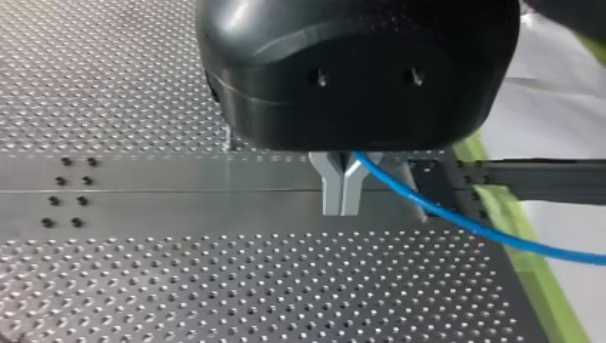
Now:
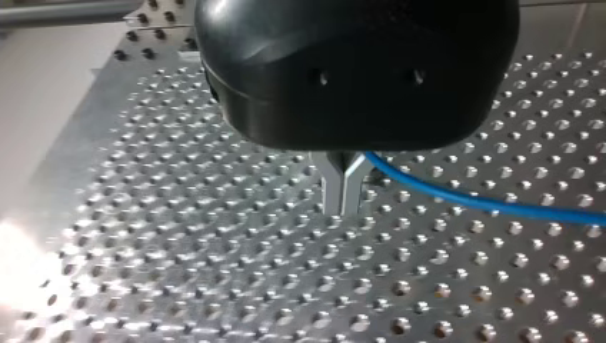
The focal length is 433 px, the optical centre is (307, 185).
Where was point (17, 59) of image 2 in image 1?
out of view
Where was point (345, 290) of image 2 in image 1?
out of view
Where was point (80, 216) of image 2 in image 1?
out of view
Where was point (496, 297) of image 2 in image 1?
out of view
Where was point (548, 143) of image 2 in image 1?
[140, 314]
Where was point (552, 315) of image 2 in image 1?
out of view
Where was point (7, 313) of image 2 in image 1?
out of view
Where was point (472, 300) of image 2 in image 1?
out of view
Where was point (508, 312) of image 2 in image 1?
out of view
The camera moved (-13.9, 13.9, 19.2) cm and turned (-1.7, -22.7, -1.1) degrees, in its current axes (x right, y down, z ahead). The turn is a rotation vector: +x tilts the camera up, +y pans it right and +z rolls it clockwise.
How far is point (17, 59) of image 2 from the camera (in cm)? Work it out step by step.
Same point in image 1: out of view, so can't triangulate
Depth ≈ 52.7 cm
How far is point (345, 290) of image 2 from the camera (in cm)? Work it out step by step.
Same point in image 1: out of view, so can't triangulate
Depth ≈ 23.5 cm
